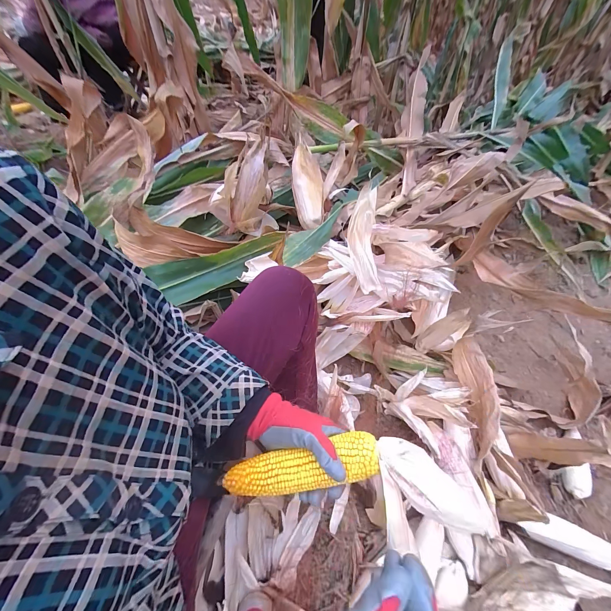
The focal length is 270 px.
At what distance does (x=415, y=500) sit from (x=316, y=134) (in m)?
1.15

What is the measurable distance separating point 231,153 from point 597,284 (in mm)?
1667

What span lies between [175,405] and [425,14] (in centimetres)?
163.4

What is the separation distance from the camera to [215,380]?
36.8 cm

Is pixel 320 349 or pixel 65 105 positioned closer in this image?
pixel 320 349

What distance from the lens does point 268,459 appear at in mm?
337

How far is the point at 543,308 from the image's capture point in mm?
1074

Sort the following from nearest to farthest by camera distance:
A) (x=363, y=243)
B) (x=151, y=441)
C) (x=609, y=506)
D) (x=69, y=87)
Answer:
(x=151, y=441)
(x=363, y=243)
(x=609, y=506)
(x=69, y=87)

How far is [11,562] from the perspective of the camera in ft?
0.53

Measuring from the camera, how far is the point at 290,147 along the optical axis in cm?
111.1

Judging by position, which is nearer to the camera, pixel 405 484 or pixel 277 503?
pixel 405 484

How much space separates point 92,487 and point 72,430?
0.148 feet

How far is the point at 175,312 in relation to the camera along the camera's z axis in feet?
1.30

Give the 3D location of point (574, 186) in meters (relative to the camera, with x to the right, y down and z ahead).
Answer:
(1.168, -0.515, 1.164)

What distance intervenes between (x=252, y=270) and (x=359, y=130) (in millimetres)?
592

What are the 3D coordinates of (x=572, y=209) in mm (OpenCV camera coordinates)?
(1136, -410, 1143)

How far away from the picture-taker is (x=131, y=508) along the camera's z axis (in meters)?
0.23

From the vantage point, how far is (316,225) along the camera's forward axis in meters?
0.79

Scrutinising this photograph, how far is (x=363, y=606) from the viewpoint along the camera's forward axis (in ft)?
0.62

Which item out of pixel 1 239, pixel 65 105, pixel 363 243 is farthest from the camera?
pixel 65 105

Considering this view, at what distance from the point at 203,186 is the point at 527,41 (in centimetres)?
204.0

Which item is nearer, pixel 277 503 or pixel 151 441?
pixel 151 441

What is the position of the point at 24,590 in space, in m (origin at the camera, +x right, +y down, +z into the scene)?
(-0.171, 0.174, 0.164)
